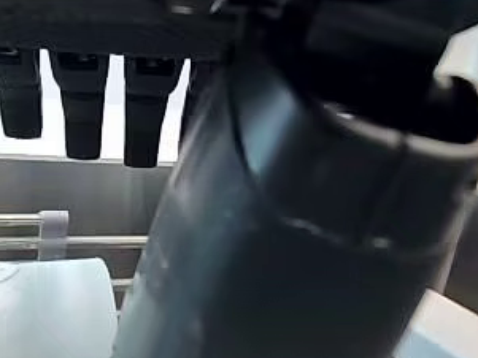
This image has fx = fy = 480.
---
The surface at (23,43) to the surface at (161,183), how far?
I'd say 37.6 centimeters.
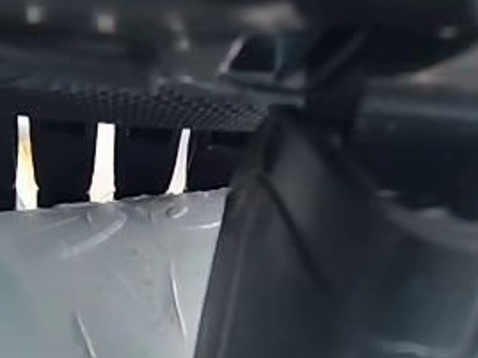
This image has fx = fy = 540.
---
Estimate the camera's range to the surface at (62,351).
About 10.1 centimeters from the camera.
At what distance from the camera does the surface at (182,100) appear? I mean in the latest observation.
Depth: 9.5 centimeters.
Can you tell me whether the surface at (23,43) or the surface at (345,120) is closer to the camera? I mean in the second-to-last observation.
The surface at (345,120).
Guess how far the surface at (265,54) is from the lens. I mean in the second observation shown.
Depth: 5.9 centimeters.
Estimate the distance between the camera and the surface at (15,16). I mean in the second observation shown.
The camera is 5.0 centimeters from the surface at (15,16).
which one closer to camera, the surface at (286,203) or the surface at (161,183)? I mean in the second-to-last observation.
The surface at (286,203).
